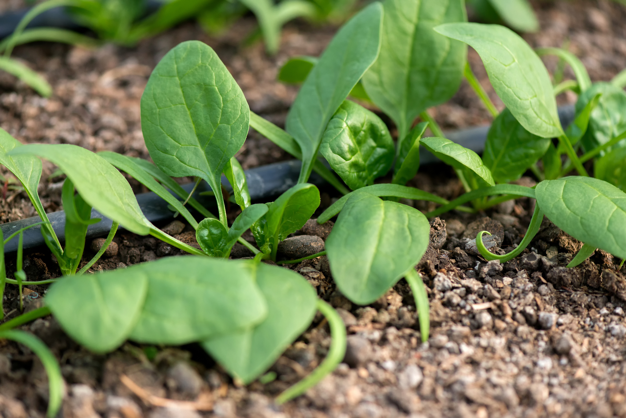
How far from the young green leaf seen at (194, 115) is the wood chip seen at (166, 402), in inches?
5.3 in
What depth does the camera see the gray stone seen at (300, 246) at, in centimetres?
36.2 cm
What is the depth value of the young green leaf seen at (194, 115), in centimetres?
36.1 cm
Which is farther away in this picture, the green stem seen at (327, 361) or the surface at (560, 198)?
the surface at (560, 198)
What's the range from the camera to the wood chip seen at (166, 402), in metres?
0.285 m
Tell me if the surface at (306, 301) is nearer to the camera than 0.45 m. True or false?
true
